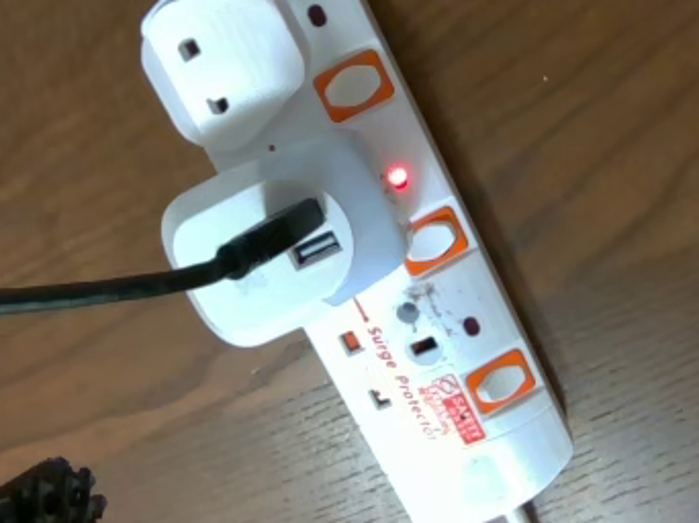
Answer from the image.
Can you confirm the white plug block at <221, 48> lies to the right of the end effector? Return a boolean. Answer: False
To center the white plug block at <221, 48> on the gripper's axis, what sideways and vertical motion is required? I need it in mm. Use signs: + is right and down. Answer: -51, -44
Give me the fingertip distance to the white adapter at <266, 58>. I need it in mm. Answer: 143
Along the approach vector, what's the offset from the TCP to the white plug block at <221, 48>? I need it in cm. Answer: 13.4
